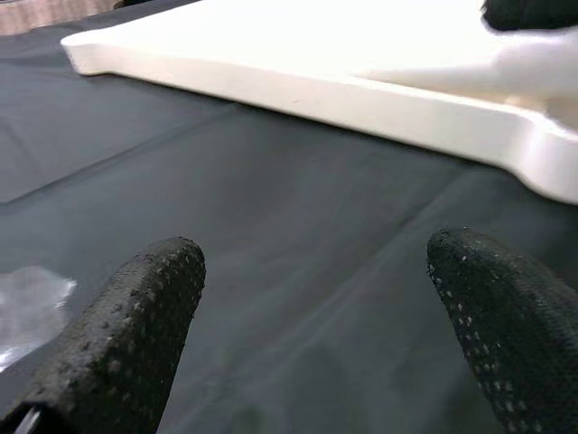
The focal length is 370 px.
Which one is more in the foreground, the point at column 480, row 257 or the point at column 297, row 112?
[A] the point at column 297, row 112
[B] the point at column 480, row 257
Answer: [B] the point at column 480, row 257
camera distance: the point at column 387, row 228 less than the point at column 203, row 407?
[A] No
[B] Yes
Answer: [A] No
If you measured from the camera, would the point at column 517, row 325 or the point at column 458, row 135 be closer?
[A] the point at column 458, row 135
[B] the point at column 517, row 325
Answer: [B] the point at column 517, row 325
